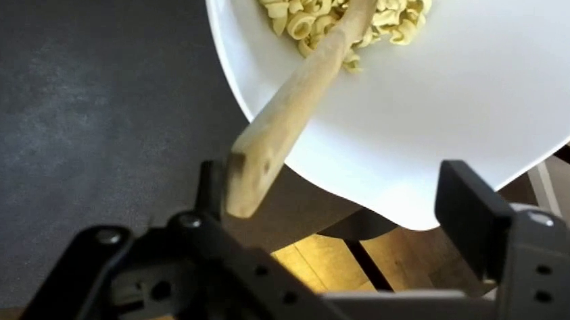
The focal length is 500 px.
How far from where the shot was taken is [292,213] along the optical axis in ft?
1.655

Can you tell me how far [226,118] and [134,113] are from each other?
79 millimetres

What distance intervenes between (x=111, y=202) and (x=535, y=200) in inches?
68.38

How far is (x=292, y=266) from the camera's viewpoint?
68.60 inches

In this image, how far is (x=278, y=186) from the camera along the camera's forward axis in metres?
0.483

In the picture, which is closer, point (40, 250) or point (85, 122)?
point (85, 122)

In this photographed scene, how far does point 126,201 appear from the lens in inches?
17.21

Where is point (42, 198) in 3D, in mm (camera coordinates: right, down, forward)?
(-207, 33, 410)

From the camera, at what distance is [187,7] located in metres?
0.381

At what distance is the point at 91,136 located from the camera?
15.77 inches

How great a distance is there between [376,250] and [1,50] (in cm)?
152.8

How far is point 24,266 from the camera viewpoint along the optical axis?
43.3cm

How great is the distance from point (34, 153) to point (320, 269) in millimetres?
1486

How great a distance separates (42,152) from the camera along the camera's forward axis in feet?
1.290

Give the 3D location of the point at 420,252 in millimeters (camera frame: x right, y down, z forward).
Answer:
(465, 320, 1783)
